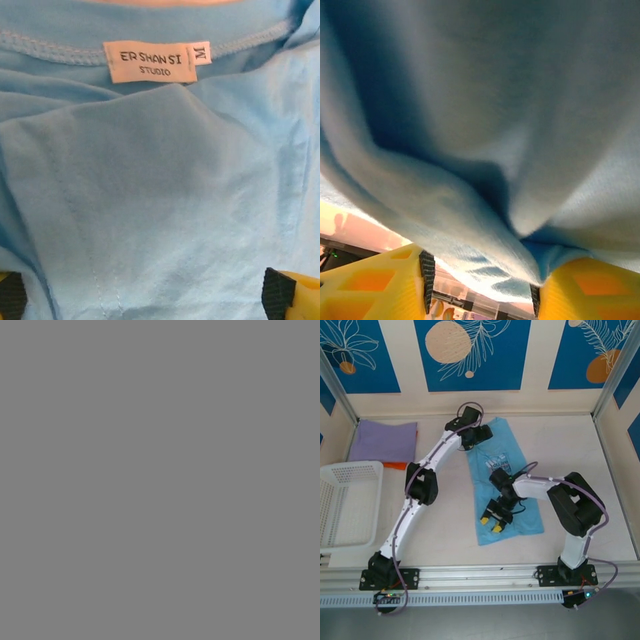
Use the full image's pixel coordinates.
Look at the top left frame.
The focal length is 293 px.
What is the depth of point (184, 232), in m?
0.13
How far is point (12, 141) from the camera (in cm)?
9.5
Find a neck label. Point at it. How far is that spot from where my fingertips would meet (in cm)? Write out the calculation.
Where the fingertips would meet: at (141, 286), depth ≈ 9.4 cm
Neck label: at (154, 61), depth ≈ 12.3 cm
Ahead = object depth − fingertip depth = 12.3 − 9.4 = 2.9 cm
Right of the fingertips ≈ 0.6 cm
Down from the fingertips ≈ -8.4 cm
Distance = √(ahead² + right² + down²) = √(2.9² + 0.6² + (-8.4)²) = 8.9 cm
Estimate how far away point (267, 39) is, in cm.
15.3
